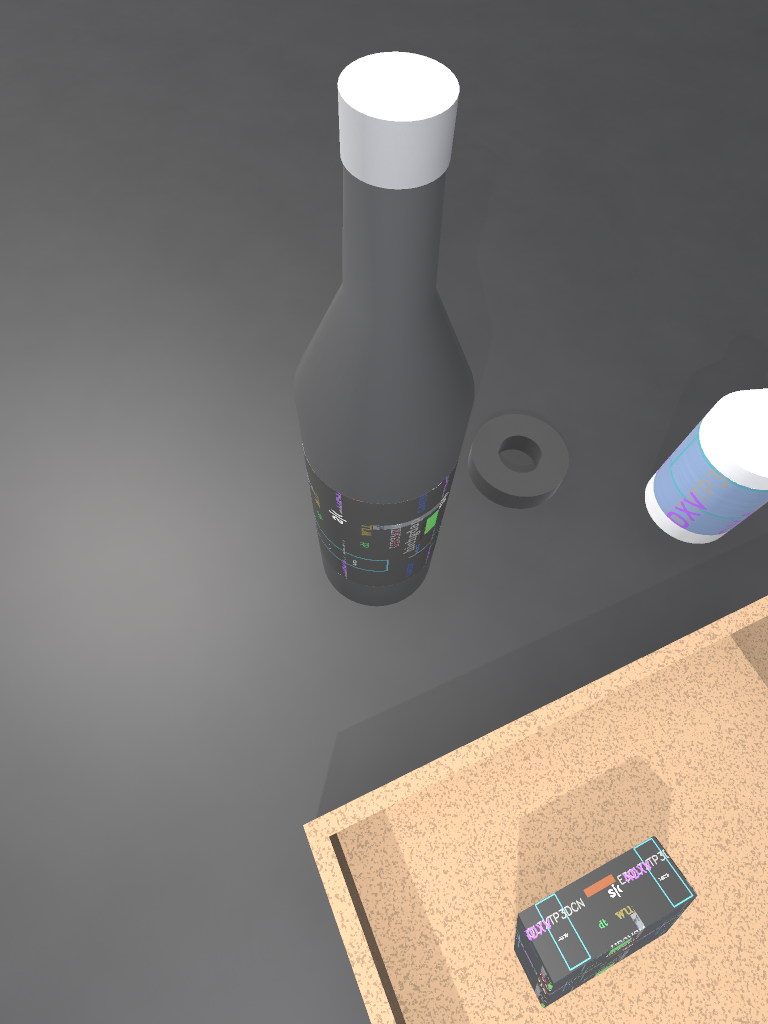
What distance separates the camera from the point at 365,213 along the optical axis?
163 mm

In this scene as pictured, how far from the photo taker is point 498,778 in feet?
1.147

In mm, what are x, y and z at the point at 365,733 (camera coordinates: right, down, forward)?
(-11, 135, 361)

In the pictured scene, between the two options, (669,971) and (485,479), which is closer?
(669,971)

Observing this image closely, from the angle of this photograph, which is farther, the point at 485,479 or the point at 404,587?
the point at 485,479

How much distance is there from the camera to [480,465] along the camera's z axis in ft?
1.402

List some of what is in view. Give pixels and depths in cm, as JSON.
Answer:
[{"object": "box", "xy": [600, 919], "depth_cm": 26.0}]

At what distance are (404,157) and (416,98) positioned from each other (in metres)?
0.013

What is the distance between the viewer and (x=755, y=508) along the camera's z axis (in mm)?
379

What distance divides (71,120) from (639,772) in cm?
79.5

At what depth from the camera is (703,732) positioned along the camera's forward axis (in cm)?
36.5

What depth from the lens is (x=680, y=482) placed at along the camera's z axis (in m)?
0.392

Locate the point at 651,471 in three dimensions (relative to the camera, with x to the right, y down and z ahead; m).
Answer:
(0.204, -0.031, 0.452)

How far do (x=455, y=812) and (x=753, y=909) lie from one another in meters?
0.168

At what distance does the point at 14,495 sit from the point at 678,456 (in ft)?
1.525

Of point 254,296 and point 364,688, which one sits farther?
point 254,296

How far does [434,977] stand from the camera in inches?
12.07

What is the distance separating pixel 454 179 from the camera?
1.970 ft
